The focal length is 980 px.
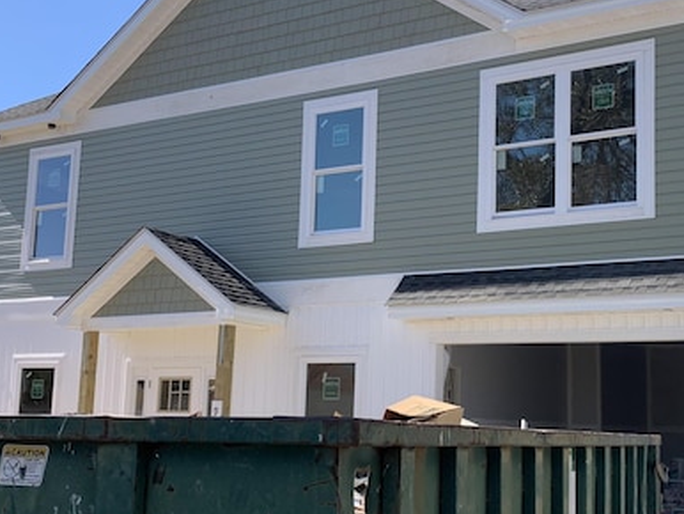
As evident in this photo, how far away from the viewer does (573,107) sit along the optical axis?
36.8 feet

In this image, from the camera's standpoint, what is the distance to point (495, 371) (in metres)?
13.4

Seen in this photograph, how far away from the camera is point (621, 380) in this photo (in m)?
17.6

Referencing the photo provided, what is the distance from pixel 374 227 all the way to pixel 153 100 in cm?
465

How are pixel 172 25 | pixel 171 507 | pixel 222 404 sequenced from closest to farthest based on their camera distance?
pixel 171 507
pixel 222 404
pixel 172 25

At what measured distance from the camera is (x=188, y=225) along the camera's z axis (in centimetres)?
1437

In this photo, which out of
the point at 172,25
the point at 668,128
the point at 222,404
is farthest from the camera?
the point at 172,25

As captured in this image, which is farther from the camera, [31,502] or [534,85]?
[534,85]

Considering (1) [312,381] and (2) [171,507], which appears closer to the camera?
(2) [171,507]

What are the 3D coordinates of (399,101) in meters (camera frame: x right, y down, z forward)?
(0.75, -1.99, 12.60)

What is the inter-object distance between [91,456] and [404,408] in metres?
2.38

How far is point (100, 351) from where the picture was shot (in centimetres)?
1458

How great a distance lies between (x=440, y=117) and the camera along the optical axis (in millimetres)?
12217

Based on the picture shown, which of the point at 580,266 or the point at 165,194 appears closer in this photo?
the point at 580,266

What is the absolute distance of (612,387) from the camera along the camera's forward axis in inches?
686

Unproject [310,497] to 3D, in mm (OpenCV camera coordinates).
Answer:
(-89, 699, 2846)

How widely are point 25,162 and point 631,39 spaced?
10293 mm

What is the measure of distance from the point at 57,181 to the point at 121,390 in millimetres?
3944

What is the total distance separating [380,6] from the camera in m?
13.0

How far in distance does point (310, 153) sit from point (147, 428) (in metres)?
10.4

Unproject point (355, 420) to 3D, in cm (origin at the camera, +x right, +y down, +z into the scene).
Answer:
(4, 46, 276)

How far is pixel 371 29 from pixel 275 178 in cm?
239

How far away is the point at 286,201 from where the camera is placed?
44.0 feet
